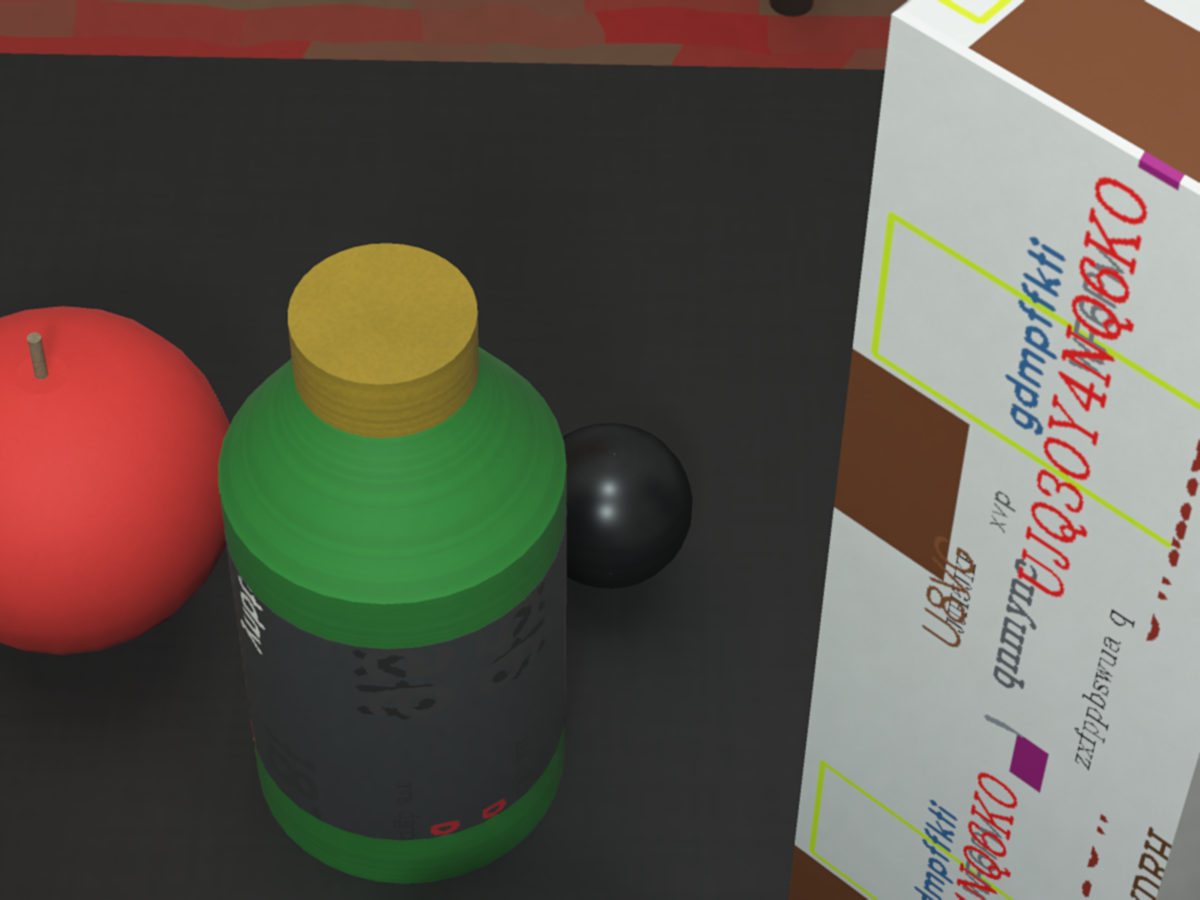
Of the ball at (622, 505) and the bottle at (399, 575), the more distant from the viewpoint is the ball.
Seen from the camera, the point at (320, 394) lies at a depth of 0.472 m.
The point at (947, 21) has a depth from the camera of 0.378 m.
The estimated depth of the point at (419, 11) from the camera is 1.877 m.
The depth of the point at (904, 245) is 0.407 m.
